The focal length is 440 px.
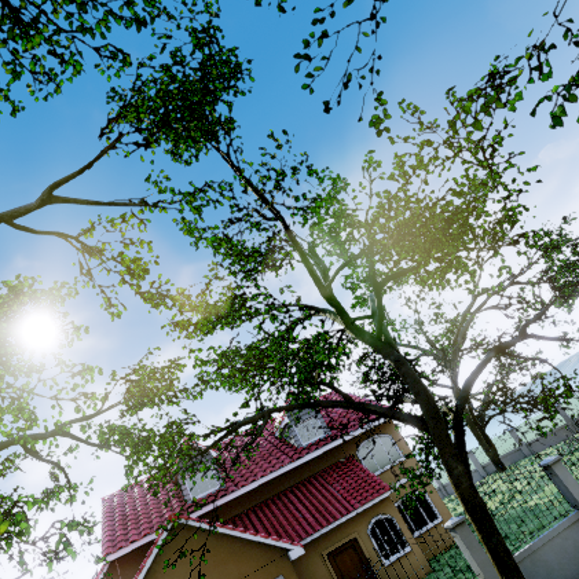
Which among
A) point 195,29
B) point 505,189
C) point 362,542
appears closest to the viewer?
point 195,29

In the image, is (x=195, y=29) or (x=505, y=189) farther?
(x=505, y=189)

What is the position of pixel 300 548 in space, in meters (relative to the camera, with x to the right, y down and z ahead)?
(0.25, 8.42, 14.66)

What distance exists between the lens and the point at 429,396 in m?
11.1

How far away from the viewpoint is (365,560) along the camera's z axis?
61.4 feet

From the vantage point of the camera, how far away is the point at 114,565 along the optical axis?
18365 millimetres

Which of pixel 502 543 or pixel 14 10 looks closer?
pixel 14 10

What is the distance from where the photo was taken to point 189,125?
31.9 feet

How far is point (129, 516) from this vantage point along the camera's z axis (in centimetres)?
2052

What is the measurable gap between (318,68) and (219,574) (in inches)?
579

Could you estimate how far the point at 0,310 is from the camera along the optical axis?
8.51 m

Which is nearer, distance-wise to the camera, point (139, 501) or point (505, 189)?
point (505, 189)

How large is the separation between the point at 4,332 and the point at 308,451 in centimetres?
1728

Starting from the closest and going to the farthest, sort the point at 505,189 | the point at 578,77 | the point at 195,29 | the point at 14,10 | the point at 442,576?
the point at 14,10 → the point at 578,77 → the point at 195,29 → the point at 505,189 → the point at 442,576

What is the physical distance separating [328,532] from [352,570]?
1583 mm

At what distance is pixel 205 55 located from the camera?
10.1 metres

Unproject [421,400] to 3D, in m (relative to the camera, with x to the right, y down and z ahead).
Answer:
(3.12, 2.70, 11.16)

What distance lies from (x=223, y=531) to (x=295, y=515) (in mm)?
6054

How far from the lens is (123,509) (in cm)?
2163

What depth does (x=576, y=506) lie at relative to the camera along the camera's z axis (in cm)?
1329

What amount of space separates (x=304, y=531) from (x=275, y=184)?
1503cm

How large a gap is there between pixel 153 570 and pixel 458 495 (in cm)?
975

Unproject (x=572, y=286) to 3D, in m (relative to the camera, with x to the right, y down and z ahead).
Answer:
(8.72, -0.11, 14.75)
